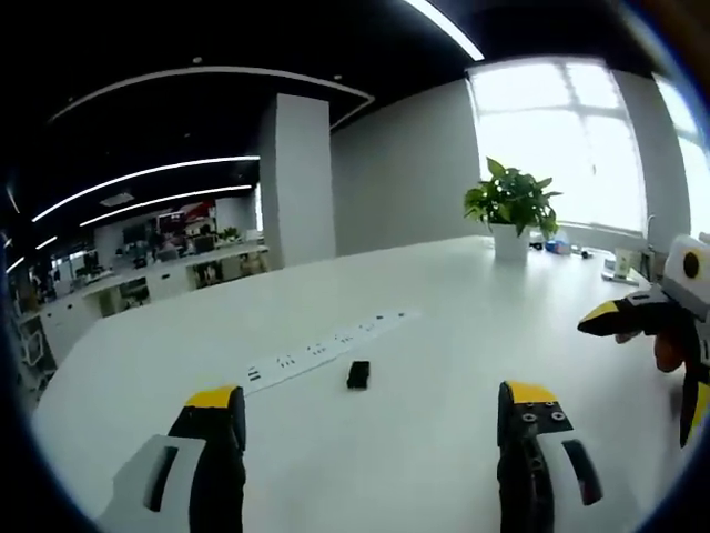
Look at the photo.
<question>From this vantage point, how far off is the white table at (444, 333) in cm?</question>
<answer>About 30 cm from the camera.</answer>
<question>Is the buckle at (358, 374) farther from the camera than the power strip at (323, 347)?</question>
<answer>No</answer>
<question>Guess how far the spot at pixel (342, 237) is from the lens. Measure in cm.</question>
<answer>I'd say 364 cm.</answer>
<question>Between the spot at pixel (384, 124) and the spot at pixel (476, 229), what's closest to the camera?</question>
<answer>Should be the spot at pixel (476, 229).</answer>
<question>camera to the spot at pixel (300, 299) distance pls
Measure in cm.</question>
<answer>It's roughly 48 cm from the lens.</answer>
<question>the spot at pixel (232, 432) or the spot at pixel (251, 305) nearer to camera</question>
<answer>The spot at pixel (232, 432), it seems.</answer>
